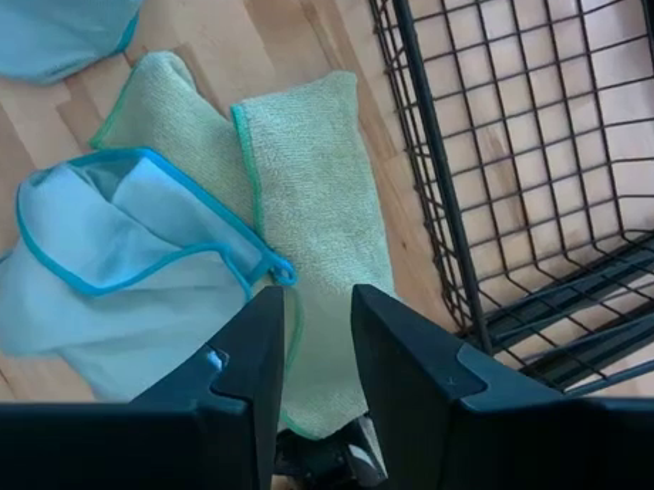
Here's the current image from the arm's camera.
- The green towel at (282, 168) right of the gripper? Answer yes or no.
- No.
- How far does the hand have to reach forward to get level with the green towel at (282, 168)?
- ~16.7 cm.
